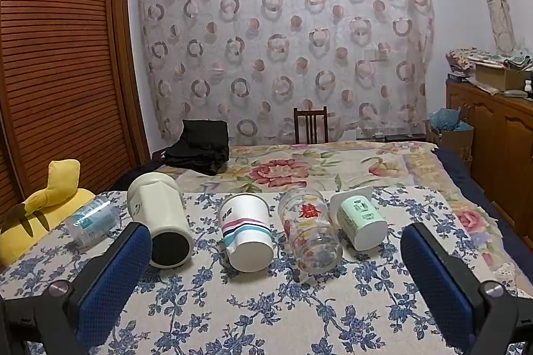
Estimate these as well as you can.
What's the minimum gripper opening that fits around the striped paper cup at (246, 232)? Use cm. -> roughly 6.1 cm
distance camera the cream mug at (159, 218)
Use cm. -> roughly 33.2 cm
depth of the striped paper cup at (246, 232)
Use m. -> roughly 0.322 m
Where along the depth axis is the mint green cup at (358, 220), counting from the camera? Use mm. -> roughly 330 mm
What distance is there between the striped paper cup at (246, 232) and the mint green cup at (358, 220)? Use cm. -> roughly 13.1 cm
